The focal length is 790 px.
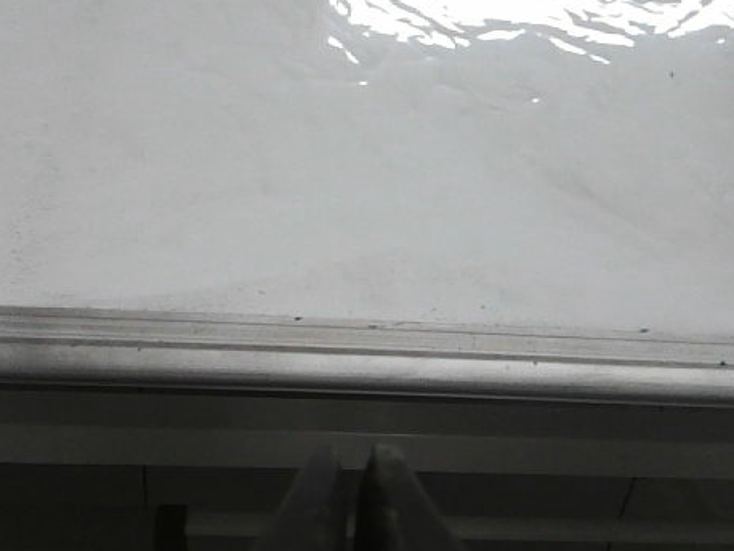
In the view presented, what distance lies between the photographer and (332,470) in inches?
4.03

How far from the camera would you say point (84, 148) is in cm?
24.3

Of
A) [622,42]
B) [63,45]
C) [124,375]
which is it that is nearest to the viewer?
[124,375]

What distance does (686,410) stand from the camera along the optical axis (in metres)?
0.25

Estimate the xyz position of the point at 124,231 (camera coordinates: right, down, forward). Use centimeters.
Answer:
(-7.4, -1.3, 24.1)

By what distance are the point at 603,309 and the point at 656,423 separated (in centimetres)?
4.0

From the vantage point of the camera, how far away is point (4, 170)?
0.24m

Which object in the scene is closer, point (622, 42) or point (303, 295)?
point (303, 295)

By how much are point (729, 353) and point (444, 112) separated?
12.0 cm

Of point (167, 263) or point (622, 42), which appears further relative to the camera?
point (622, 42)

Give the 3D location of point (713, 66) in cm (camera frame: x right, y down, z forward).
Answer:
(11.7, -7.1, 27.2)

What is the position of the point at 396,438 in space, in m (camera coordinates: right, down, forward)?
(0.009, 0.052, 0.252)

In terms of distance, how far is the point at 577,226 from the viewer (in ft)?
0.85

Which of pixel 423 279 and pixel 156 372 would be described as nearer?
pixel 156 372

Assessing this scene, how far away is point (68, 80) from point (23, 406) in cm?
10.0

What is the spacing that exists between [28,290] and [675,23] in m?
0.23

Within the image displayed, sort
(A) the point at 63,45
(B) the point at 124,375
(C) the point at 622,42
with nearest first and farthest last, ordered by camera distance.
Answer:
1. (B) the point at 124,375
2. (A) the point at 63,45
3. (C) the point at 622,42

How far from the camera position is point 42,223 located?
0.24 meters

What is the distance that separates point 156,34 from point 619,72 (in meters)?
0.15

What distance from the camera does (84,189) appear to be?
24.1cm

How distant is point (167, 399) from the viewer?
232 millimetres

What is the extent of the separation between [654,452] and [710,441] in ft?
0.06

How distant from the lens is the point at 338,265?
0.25 m
